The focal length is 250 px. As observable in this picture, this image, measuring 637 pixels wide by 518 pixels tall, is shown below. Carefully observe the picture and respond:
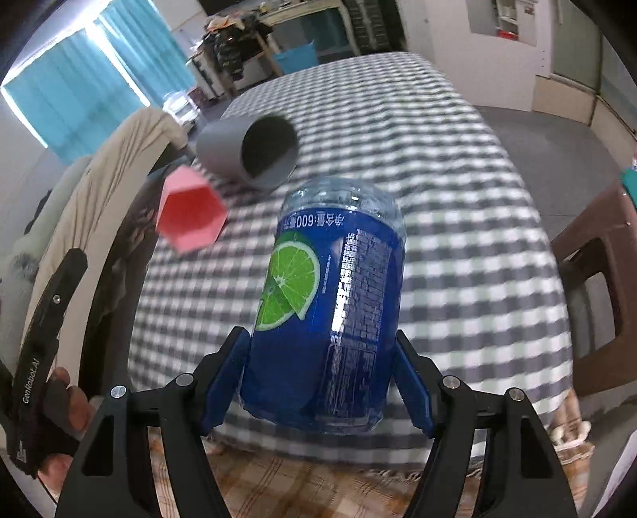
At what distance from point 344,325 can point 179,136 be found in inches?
69.95

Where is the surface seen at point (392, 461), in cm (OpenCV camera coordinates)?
(4.1, 10.8, 10.1)

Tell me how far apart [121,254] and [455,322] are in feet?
5.995

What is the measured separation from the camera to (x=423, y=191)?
16.8cm

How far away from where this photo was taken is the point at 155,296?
22.2 centimetres

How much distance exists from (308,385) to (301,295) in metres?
0.034

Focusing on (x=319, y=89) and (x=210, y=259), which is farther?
(x=319, y=89)

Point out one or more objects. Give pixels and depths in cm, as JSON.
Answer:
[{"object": "blue lime-label bottle", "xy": [330, 303], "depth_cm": 8.9}, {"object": "checkered table", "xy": [458, 207], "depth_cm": 15.2}, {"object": "pink faceted cup", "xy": [191, 215], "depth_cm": 20.2}, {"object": "grey cup", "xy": [251, 151], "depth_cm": 24.1}]

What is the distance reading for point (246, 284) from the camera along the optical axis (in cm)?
18.5

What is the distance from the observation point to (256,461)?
122 millimetres

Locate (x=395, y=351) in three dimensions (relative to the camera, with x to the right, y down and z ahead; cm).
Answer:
(3.3, 3.6, 9.9)

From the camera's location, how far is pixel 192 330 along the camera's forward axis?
0.604 feet

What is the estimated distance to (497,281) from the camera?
12.2 centimetres

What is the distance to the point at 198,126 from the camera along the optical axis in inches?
74.62

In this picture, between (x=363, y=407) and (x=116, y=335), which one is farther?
(x=116, y=335)

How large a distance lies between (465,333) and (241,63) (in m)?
1.868

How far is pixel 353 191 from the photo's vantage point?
0.342ft
